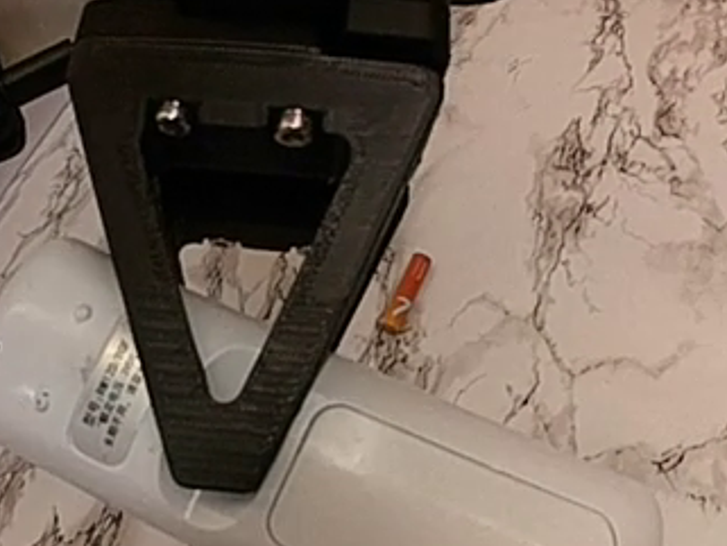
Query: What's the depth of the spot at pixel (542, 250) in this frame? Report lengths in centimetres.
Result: Looks like 36.5 centimetres.
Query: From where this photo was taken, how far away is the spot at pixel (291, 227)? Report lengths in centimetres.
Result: The camera is 16.0 centimetres from the spot at pixel (291, 227).
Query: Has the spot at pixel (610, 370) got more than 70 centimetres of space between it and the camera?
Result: no
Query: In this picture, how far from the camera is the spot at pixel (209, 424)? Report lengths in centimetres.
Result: Estimated at 12.4 centimetres.
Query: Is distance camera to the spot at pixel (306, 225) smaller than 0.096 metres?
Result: no
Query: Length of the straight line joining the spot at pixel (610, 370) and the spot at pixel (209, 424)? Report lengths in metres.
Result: It's about 0.232 metres.
